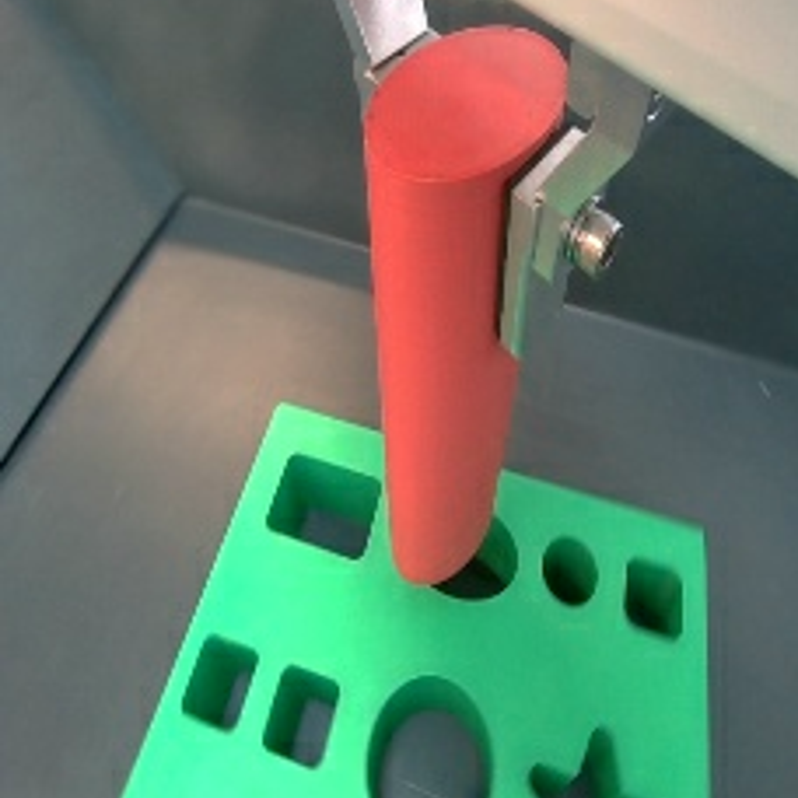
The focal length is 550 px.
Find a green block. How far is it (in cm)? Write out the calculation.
Pixel: (589, 656)
Edge pixels: (194, 616), (705, 616)
Apparent size = 705 - 194 = 511 px
Actual size ≈ 23.7 cm
Distance from the camera = focal length * actual size / apparent size = 550 * 23.7 / 511 = 25.5 cm
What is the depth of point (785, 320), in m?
0.36
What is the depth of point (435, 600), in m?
0.26
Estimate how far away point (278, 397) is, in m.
0.37
